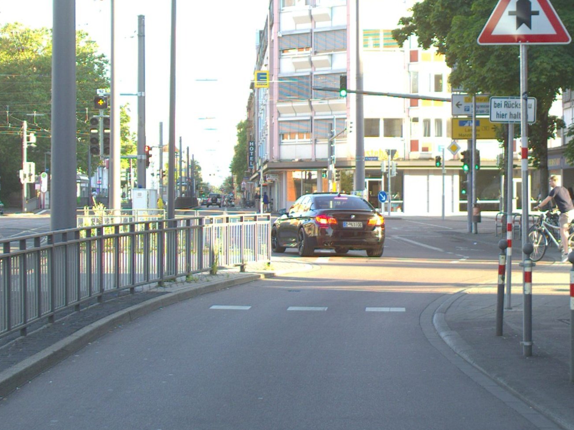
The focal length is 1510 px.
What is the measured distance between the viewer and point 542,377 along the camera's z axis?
12.5 meters

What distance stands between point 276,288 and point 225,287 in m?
1.24

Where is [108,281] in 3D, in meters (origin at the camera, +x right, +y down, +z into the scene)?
(-2.18, 0.80, 18.38)

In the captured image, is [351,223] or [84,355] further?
[351,223]

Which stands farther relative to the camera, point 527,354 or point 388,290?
point 388,290

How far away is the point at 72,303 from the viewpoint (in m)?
16.2

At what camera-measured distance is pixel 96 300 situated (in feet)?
57.8

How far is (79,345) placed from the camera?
13.9 metres

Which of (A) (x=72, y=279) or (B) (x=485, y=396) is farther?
(A) (x=72, y=279)

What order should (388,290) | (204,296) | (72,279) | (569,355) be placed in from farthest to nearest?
(388,290), (204,296), (72,279), (569,355)

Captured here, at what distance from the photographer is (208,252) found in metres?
23.2

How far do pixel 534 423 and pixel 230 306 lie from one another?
10.0 m

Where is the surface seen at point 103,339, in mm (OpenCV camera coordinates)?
(-1825, 1238, 15027)

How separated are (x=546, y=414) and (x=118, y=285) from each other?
9198 mm

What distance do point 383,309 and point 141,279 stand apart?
319 cm

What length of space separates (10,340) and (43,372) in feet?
4.15

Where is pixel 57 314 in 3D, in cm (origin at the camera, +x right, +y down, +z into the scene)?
(-236, 102, 1548)

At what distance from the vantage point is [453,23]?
46.7 meters

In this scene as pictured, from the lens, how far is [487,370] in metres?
13.3

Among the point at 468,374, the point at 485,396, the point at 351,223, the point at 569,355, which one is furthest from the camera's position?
the point at 351,223

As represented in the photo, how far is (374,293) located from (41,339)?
8977 mm

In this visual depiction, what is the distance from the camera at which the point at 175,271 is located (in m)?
21.5

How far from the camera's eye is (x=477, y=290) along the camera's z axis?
75.6 feet
